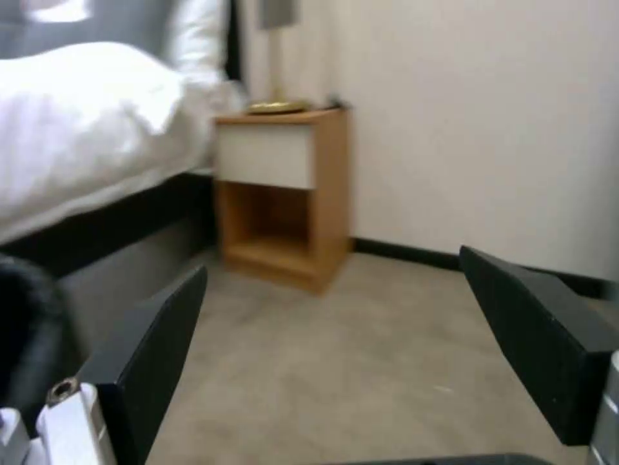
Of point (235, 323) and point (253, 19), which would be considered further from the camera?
point (253, 19)

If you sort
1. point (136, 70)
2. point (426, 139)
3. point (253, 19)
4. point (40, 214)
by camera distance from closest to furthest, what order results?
point (40, 214) < point (136, 70) < point (426, 139) < point (253, 19)

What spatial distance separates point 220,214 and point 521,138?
3.299 ft

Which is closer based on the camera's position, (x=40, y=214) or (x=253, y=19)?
(x=40, y=214)

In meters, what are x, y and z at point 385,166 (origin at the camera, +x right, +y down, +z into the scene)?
(0.283, -0.171, 1.167)

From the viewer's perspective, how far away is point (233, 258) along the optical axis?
1.190 m

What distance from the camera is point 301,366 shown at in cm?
79.8

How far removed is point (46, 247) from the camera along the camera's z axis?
2.376 ft

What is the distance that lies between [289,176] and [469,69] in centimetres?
61.3

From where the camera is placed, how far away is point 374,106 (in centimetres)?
113.5

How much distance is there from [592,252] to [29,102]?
148.6 cm

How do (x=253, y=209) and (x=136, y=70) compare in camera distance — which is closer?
(x=136, y=70)

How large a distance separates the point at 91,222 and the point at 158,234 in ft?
0.848

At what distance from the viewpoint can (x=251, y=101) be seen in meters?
1.362

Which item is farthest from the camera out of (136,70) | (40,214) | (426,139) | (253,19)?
(253,19)

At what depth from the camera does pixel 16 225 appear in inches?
25.10

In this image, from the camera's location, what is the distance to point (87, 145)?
2.421ft

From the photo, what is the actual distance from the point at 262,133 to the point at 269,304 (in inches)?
15.98

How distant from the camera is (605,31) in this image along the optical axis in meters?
0.821

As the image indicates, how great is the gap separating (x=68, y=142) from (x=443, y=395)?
36.94 inches

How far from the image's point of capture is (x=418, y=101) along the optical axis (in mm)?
1065

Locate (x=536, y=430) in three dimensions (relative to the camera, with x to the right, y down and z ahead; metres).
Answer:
(0.450, 0.299, 0.621)

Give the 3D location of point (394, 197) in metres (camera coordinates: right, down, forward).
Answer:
(0.319, -0.088, 1.177)
